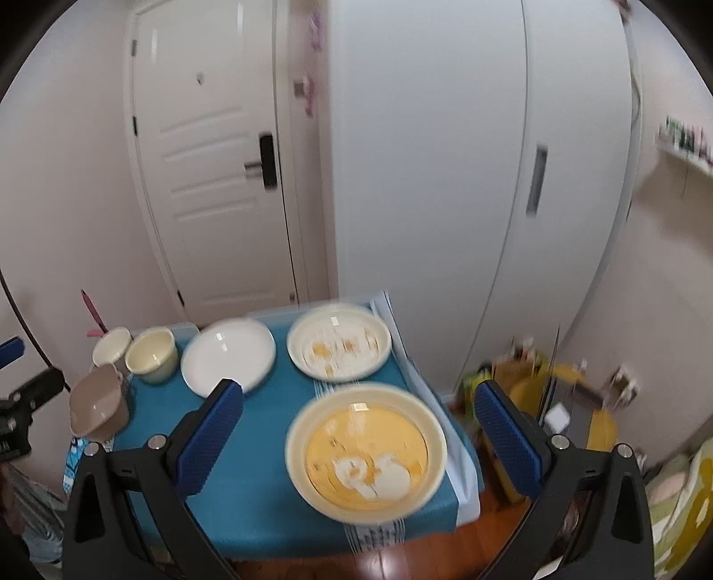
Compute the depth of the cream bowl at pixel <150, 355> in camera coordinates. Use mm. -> Approx. 461 mm.
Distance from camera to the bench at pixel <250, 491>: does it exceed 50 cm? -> No.
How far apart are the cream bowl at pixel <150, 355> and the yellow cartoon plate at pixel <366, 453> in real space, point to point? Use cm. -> Approx. 48.0 cm.
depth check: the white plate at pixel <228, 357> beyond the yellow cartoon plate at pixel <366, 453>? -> Yes.
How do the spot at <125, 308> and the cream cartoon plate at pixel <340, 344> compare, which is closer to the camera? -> The cream cartoon plate at pixel <340, 344>.
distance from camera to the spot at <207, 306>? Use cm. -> Approx. 160.5 cm.
